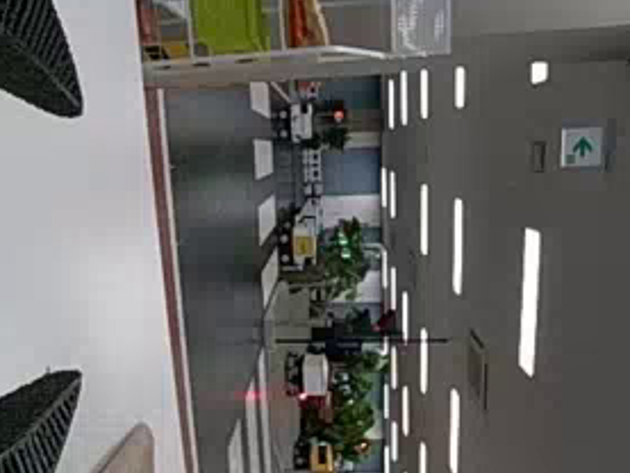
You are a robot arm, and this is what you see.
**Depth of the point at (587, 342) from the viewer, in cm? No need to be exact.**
Looks like 340 cm.

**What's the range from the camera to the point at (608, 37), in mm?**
2213 mm, roughly.

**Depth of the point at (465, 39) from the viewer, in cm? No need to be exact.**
Around 212 cm.

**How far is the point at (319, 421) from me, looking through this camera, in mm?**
Maybe 7330 mm.

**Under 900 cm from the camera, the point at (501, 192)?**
Yes.

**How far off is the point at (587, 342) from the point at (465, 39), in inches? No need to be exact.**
About 92 in.

